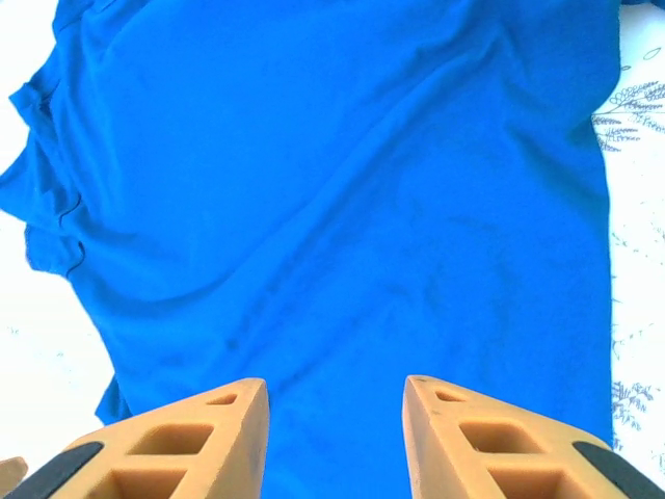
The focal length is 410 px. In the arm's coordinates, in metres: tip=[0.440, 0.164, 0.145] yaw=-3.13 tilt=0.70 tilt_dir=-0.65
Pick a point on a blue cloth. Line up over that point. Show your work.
Blue cloth: pixel (328, 200)
Spot straight below the gripper: (480, 307)
Offset right in the picture ≈ -0.083 m
Offset up in the picture ≈ 0.055 m
Picture right, in the arm's axes = (cos(yaw), sin(yaw)) = (cos(-3.13), sin(-3.13)) = (-1.000, -0.012)
Picture up, in the arm's axes = (-sin(yaw), cos(yaw)) = (0.012, -1.000)
Move = offset right × picture right + offset up × picture up = -0.083 × (-1.000, -0.012) + 0.055 × (0.012, -1.000) = (0.084, -0.054) m
Goal = tip + move = (0.440, 0.164) + (0.084, -0.054) = (0.524, 0.110) m
Length of the move = √(0.084² + (-0.054)²) = 0.100 m
Lined up to begin with (within 0.02 m)? 0.100 ≥ 0.02, so no
